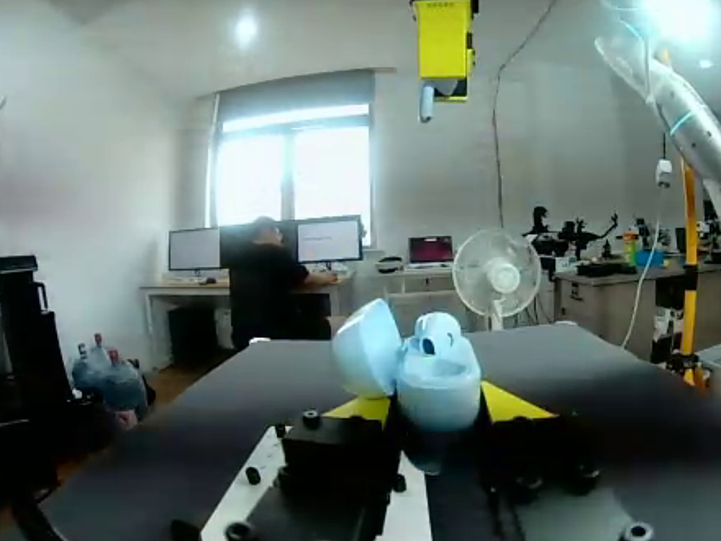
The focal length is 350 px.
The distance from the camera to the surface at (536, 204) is 2.53 m.
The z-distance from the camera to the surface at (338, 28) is 2.11 m.
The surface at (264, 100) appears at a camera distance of 2.89 m.
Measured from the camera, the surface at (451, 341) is 0.10 m away.
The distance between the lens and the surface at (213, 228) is 2.66 m.
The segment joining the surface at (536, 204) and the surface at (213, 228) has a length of 2.67 m.
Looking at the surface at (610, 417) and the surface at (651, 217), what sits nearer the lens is the surface at (610, 417).
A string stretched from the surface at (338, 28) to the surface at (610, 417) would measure 2.71 m.
